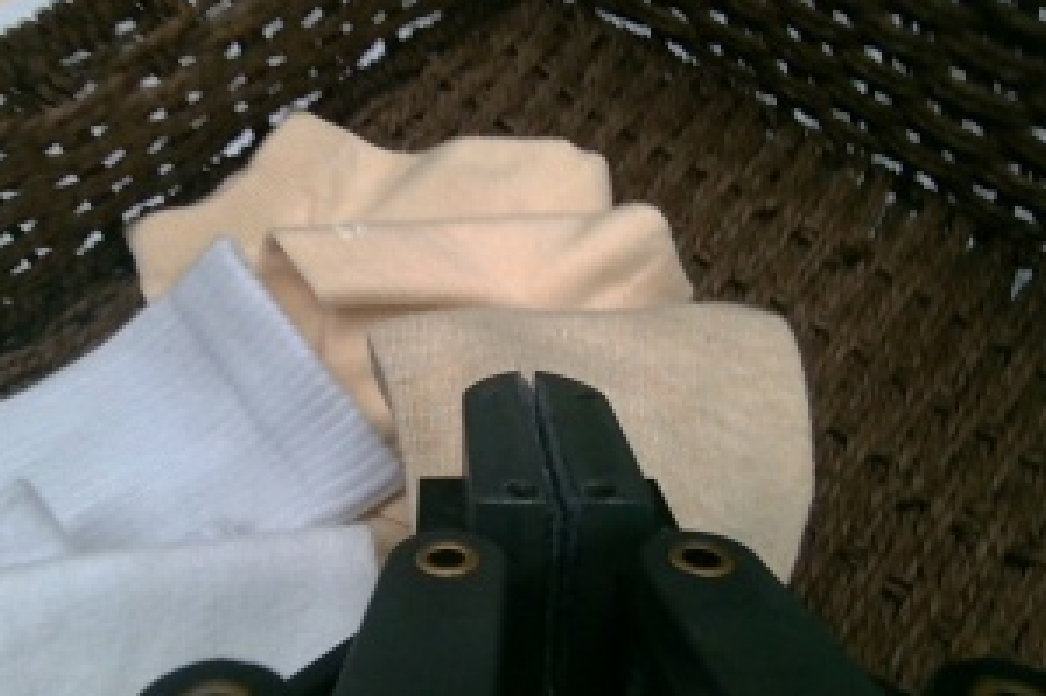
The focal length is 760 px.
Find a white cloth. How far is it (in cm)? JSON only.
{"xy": [194, 438], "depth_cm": 16.2}
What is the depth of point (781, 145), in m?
0.225
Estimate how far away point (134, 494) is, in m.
0.157
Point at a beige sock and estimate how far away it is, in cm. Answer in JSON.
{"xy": [316, 180], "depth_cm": 19.9}
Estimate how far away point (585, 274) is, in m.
0.173
